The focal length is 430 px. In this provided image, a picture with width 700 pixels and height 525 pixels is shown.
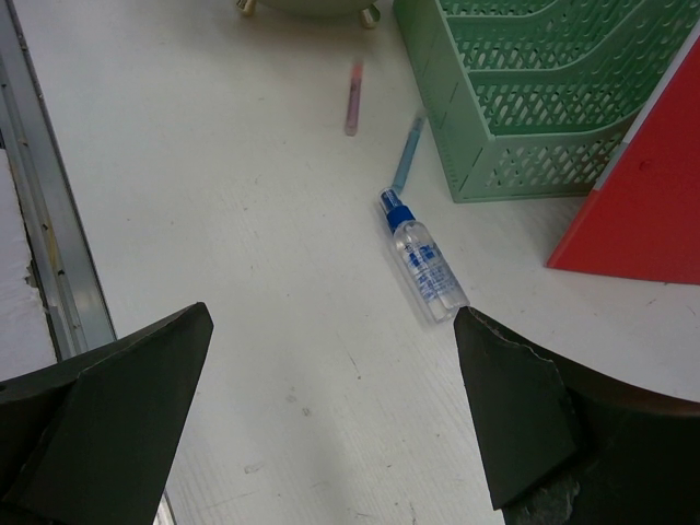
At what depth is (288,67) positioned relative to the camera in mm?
491

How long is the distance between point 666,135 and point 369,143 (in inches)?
10.07

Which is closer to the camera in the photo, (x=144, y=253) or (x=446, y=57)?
(x=144, y=253)

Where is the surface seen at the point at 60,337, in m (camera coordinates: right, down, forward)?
(-0.224, 0.053, 0.328)

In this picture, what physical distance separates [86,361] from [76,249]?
12.84 inches

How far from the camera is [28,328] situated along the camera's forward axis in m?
0.32

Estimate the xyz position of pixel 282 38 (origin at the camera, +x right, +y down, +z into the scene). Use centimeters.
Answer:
(-8.2, -27.8, 51.4)

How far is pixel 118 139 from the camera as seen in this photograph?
0.42 m

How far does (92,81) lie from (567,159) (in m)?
0.48

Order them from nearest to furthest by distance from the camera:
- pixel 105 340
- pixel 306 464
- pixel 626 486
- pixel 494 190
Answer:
pixel 626 486 → pixel 306 464 → pixel 105 340 → pixel 494 190

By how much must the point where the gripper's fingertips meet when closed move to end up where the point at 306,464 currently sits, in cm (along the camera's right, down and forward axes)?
(-2.5, 12.2, 15.3)

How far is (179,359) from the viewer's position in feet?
0.41

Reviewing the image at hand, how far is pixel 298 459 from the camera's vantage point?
0.30 m

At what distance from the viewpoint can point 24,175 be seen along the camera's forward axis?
396 mm

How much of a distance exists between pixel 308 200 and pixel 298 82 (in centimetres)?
16.4

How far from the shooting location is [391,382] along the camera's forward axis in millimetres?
336

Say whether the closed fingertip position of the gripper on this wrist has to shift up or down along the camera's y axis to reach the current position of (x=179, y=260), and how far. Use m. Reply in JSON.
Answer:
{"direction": "up", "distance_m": 0.024}

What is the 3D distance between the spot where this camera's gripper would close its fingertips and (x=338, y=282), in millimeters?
222

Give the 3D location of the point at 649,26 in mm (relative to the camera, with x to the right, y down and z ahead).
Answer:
(255, -207, 362)

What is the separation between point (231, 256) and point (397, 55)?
33.3cm

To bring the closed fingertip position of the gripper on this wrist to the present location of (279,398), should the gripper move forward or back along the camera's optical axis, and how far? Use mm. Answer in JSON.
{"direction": "forward", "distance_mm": 172}

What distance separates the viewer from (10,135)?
1.365 ft

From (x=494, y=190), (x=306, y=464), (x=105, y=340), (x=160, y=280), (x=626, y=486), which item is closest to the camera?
(x=626, y=486)

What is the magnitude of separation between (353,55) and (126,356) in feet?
1.65

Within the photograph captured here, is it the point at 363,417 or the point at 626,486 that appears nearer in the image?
the point at 626,486

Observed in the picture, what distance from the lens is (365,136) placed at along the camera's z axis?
454mm
